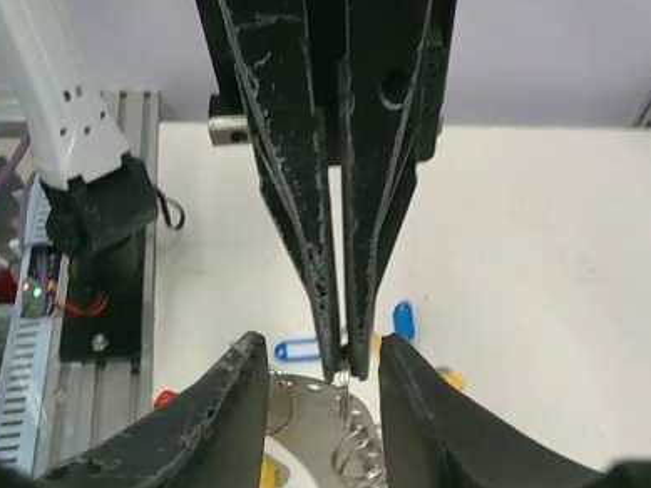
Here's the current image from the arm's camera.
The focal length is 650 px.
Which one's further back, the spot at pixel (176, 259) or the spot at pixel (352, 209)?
the spot at pixel (176, 259)
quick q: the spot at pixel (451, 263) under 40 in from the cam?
yes
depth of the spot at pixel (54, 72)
approx. 18.6 in
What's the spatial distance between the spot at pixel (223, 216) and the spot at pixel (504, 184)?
approx. 13.7 in
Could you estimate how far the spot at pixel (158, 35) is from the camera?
approx. 31.2 in
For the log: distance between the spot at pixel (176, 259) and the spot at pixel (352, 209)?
approx. 20.4 in
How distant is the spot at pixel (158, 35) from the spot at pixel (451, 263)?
approx. 17.4 in
